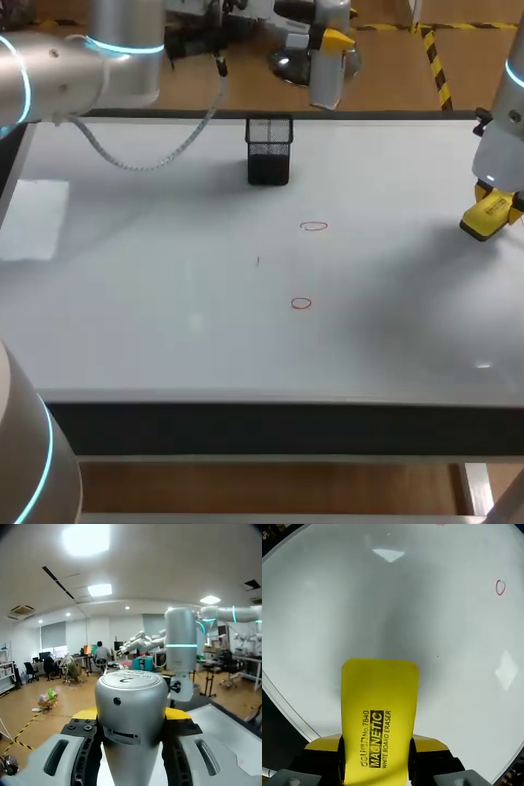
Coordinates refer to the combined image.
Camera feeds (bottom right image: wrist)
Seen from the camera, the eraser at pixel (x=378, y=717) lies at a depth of 8.2 cm.
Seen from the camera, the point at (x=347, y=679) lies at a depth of 8.4 cm.
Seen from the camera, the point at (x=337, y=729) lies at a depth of 14.6 cm.
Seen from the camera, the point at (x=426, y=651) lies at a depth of 16.7 cm.
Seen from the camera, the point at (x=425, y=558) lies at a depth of 18.0 cm.
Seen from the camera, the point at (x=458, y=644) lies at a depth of 17.3 cm.
